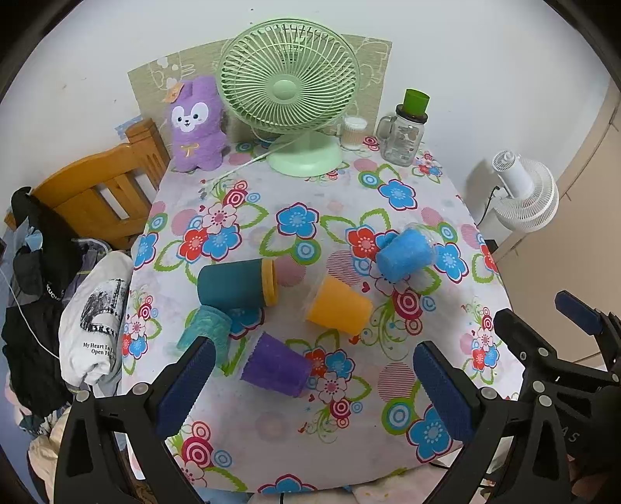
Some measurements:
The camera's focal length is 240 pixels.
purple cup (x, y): (276,366)
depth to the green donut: Green donut not found.
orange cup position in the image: (338,306)
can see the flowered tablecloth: 1.
